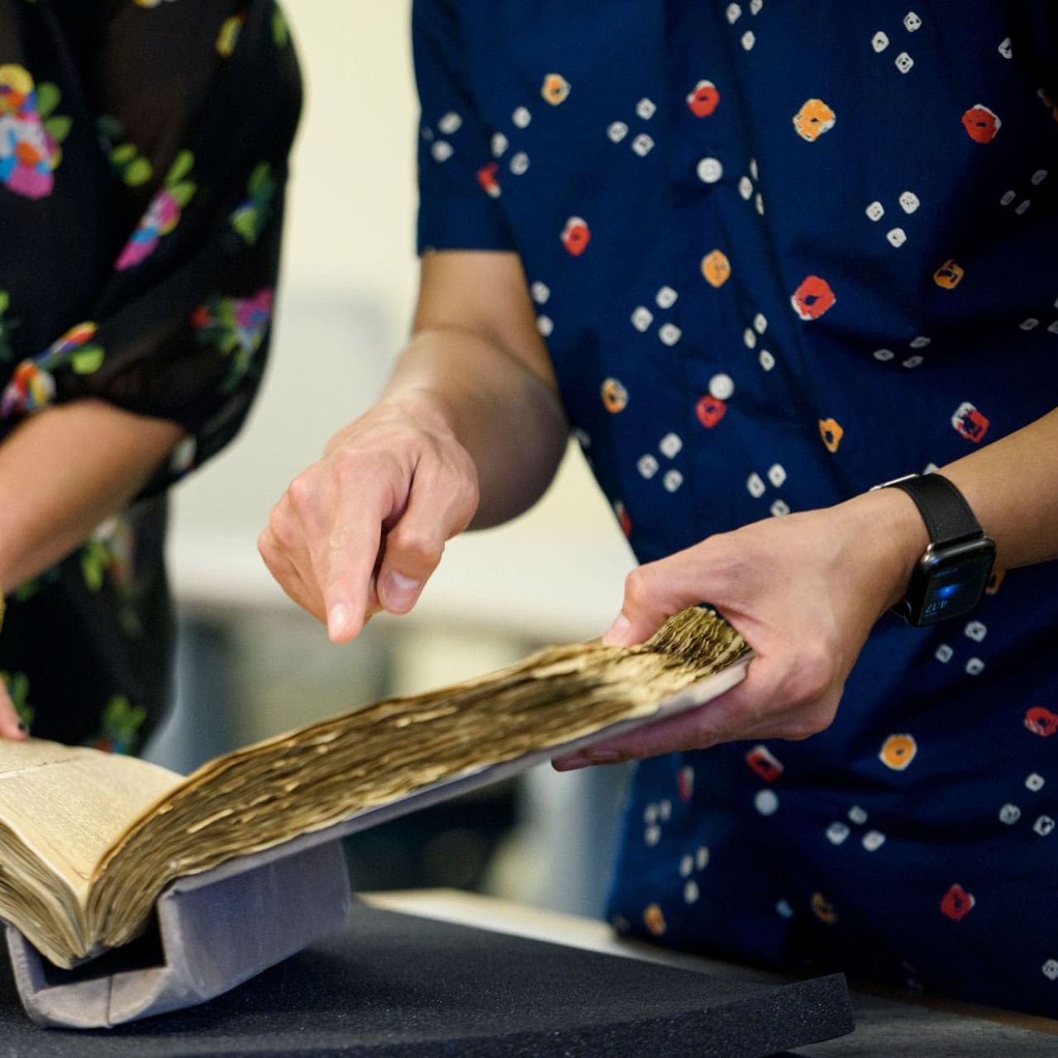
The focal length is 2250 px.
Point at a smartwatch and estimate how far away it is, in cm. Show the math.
Position in the image: (944, 552)
Edges: (938, 474), (949, 619)
Size in pixels = √((949 - 938)² + (619 - 474)²) = 145 px
Physical size ≈ 5.2 cm
Depth = focal length × physical size / size in pixels = 2250 × 5.2 / 145 = 80.7 cm
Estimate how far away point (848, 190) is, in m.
0.92
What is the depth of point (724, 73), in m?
0.97
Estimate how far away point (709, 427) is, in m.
0.98
